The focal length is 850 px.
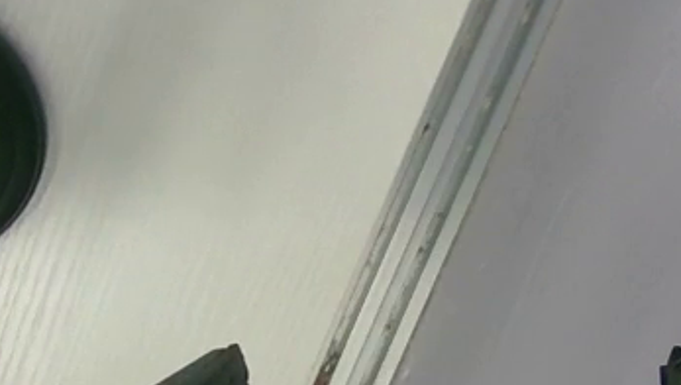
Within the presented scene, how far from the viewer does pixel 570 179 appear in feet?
1.35

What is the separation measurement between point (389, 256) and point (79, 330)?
15.1 cm

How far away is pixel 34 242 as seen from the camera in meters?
0.38

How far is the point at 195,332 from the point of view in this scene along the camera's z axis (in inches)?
16.12

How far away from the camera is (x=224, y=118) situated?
0.40 metres

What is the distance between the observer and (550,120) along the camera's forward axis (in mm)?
443

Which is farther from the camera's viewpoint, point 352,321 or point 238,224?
point 352,321

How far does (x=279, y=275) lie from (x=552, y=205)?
0.455 ft

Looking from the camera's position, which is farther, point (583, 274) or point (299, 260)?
point (299, 260)

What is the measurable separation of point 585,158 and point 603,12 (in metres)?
0.09

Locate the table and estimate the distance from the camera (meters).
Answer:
[187,91], 0.388 meters

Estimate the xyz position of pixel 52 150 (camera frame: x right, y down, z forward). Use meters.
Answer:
(-0.118, -0.016, 0.377)

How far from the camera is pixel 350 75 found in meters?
0.41

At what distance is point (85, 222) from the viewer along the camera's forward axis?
1.270 feet

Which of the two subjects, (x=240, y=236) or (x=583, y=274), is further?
(x=240, y=236)

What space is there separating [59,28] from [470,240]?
0.734ft

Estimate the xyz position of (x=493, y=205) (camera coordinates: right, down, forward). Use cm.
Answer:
(8.4, 0.7, 45.6)

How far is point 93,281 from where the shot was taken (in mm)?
392
